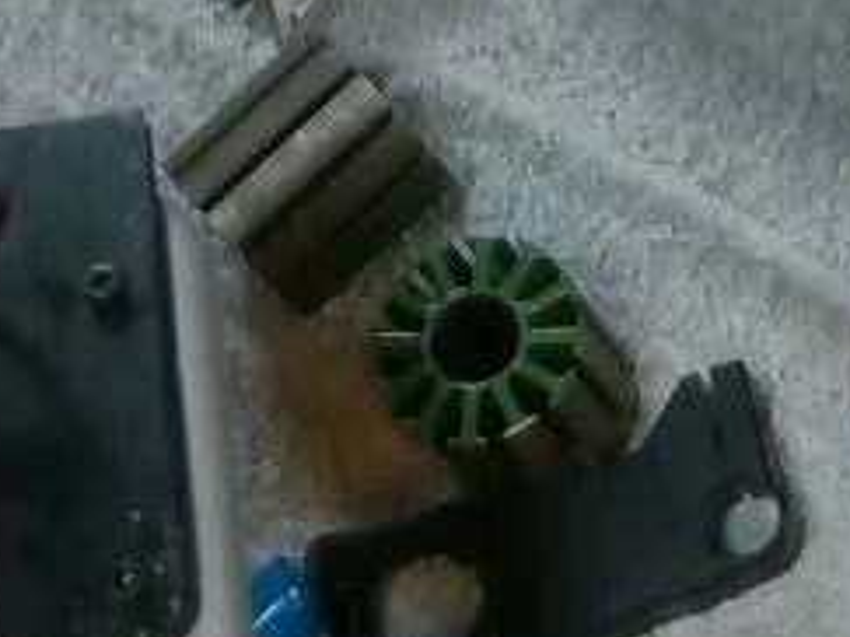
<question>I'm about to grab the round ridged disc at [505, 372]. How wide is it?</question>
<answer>0.038m</answer>
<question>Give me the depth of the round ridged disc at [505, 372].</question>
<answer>0.376m</answer>
